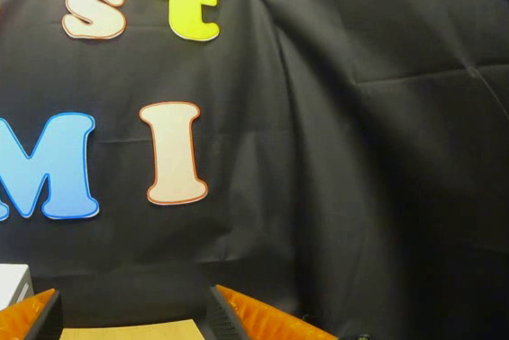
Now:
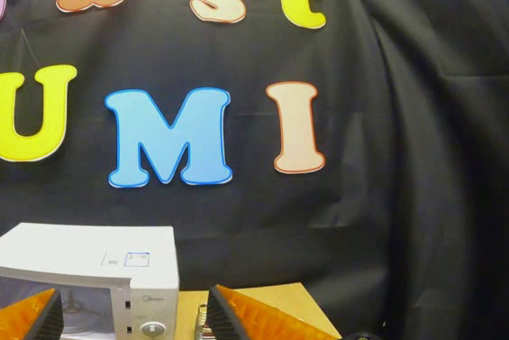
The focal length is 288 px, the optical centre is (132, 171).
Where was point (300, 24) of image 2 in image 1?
[187, 37]
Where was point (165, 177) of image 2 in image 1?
[25, 211]
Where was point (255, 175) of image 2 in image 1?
[127, 207]
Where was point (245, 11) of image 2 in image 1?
[124, 25]
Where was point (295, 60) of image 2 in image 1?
[178, 78]
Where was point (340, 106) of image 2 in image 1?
[229, 127]
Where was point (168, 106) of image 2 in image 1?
[27, 135]
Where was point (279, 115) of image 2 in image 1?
[153, 141]
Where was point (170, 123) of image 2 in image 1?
[28, 153]
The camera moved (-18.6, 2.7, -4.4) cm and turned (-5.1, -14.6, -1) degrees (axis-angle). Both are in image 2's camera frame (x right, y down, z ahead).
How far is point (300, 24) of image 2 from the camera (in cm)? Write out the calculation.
Same point in image 1: (187, 37)
Lens distortion: too large to triangulate
Depth by eye ≈ 69.4 cm
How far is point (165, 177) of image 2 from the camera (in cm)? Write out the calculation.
Same point in image 1: (25, 211)
Lens distortion: too large to triangulate
Depth by eye ≈ 77.9 cm
